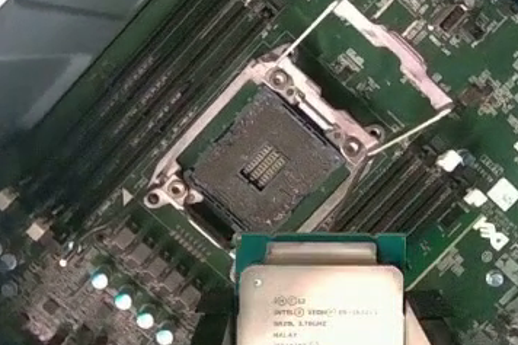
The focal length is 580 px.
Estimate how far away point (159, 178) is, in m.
0.272
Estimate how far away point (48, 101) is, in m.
0.267
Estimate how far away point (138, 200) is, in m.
0.276
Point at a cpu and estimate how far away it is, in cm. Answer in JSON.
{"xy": [319, 328], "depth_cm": 14.3}
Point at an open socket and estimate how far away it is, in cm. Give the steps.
Pixel: (259, 168)
Edges: (198, 228), (321, 93)
Size in pixels = √((321 - 198)² + (228 - 93)²) = 183 px
Real size ≈ 8.7 cm
Depth = focal length · real size / size in pixels = 580 · 8.7 / 183 = 27.6 cm
